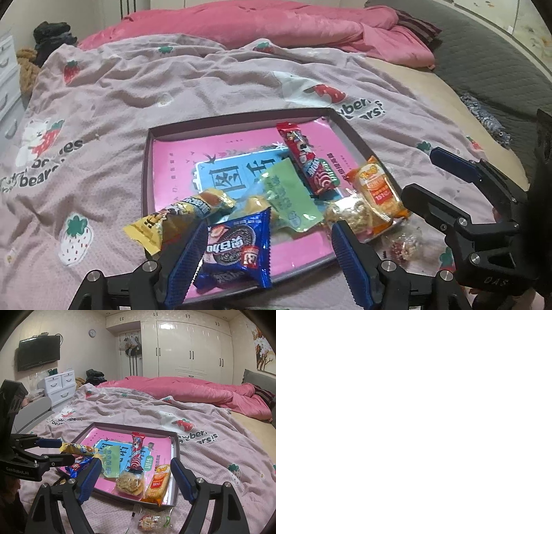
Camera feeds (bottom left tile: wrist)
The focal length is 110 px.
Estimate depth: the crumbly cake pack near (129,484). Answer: 0.177 m
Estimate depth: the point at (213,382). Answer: 1.055 m
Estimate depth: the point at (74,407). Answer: 0.578 m
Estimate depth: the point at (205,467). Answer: 0.221 m
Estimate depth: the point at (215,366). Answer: 1.650 m
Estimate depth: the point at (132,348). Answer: 2.474 m
